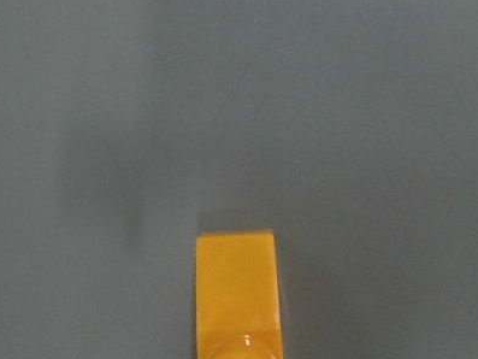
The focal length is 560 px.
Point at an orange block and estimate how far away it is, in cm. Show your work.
Location: (240, 293)
Endpoints: (197, 318), (280, 315)
Size in pixels = √((280 − 197)² + (318 − 315)²) = 83 px
Real size ≈ 3.0 cm
Distance from the camera = focal length × real size / size in pixels = 560 × 3.0 / 83 = 20.2 cm
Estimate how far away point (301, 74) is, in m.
0.246
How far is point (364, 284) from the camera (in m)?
0.235
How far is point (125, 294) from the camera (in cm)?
24.2
